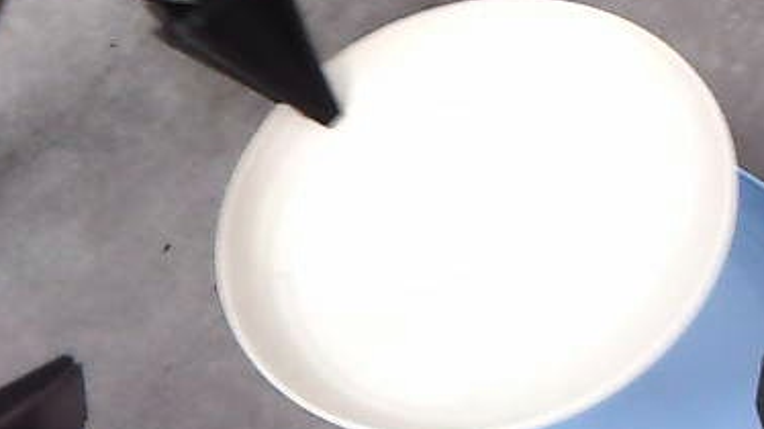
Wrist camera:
How much left-right adjustment before the fingers are lined up with the white plate located at (476,211)? Measure in cm. Return JSON. Count left as positive.
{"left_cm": -2.2}
What forward distance along the gripper's axis separates the fingertips from the blue plate located at (693,407)? Measure in cm. Return JSON.
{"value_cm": 24.0}
quick check: the blue plate located at (693,407) left or right of the tool tip
Return JSON.
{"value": "right"}
Which way, up or down in its own camera frame, should the end effector shift to point directly at the blue plate located at (693,407)? Return JSON.
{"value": "down"}
would 40 centimetres of forward travel leave the gripper short of the white plate located at (476,211)
Return JSON.
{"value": false}
